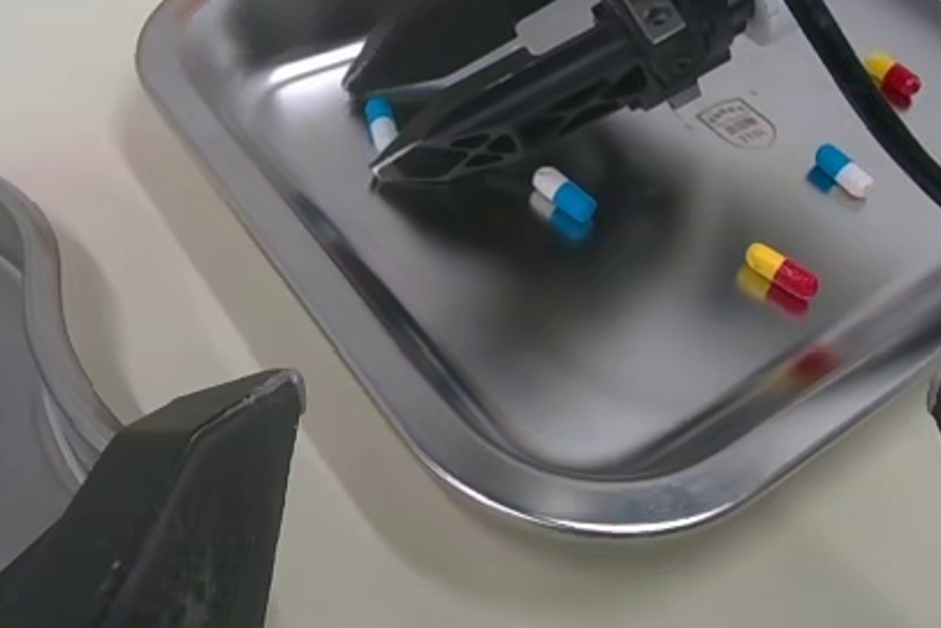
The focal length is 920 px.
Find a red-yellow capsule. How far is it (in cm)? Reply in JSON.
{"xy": [891, 68], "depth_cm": 30.0}
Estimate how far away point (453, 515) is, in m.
0.183
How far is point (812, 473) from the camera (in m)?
0.202
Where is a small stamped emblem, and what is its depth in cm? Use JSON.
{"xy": [735, 121], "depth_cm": 28.1}
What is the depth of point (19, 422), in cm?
18.4
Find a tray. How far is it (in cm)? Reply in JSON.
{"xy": [596, 383], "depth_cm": 21.0}
